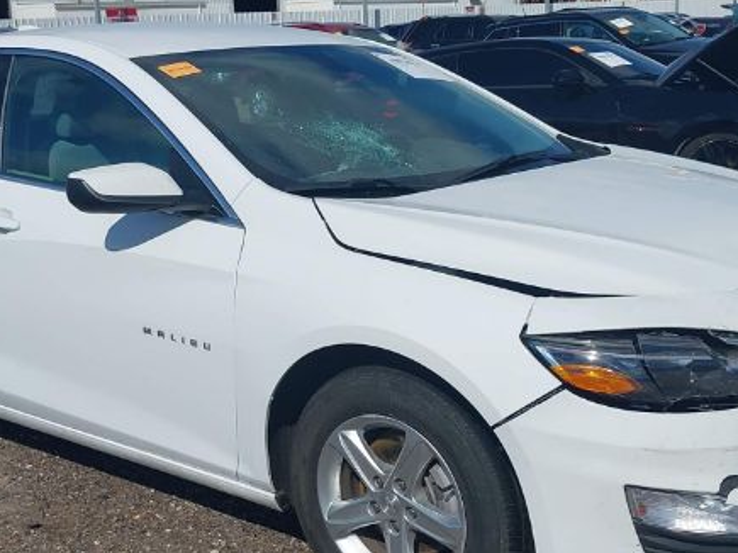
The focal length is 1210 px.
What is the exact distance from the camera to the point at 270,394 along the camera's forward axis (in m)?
3.46

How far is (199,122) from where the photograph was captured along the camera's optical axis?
149 inches

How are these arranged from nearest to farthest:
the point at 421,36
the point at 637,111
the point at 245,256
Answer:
the point at 245,256 → the point at 637,111 → the point at 421,36

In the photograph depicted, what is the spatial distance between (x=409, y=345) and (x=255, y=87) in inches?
54.2

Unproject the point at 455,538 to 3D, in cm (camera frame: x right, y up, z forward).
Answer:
(23, -69, 318)

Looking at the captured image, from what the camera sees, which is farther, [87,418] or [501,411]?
[87,418]

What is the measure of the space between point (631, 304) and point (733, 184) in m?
1.31

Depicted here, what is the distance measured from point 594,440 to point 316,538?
3.41 ft

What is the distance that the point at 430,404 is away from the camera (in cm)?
310

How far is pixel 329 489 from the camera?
3.45 metres

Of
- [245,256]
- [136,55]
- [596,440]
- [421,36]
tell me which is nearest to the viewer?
[596,440]

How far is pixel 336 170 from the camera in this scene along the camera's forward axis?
3.78 m

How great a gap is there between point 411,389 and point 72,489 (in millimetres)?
1909

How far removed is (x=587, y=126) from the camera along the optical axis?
9.23m

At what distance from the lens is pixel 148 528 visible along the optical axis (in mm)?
4144

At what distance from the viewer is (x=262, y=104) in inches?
157

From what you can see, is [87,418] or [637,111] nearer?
[87,418]

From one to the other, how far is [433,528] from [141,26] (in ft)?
7.80

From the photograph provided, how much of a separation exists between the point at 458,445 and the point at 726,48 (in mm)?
6846

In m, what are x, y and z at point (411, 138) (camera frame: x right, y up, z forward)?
(0.14, 0.47, 4.12)

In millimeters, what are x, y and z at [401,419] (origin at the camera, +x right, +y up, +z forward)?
(85, -378, 3176)

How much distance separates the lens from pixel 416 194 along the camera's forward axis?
11.9 ft

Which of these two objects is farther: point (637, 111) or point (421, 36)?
point (421, 36)
